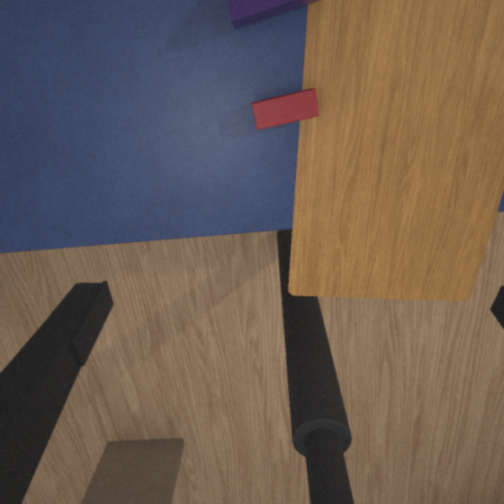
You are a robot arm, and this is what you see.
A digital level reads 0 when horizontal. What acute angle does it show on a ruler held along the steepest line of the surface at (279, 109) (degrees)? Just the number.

0

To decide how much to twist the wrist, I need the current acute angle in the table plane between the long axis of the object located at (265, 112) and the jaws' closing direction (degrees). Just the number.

12

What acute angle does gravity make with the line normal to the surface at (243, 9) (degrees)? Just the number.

49

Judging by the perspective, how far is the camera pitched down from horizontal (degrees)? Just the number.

65

